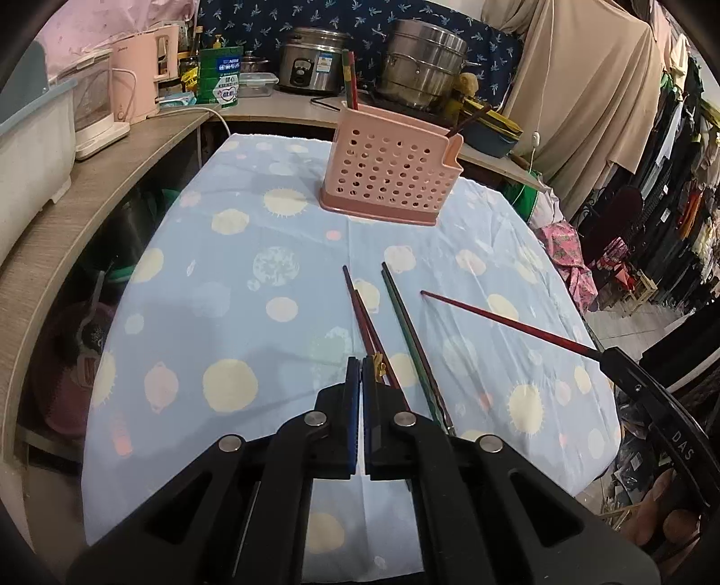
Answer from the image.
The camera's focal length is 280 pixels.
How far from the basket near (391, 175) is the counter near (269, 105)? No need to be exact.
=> roughly 552mm
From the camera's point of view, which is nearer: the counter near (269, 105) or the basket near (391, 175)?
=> the basket
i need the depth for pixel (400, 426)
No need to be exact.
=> roughly 73mm
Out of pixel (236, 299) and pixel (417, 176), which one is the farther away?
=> pixel (417, 176)
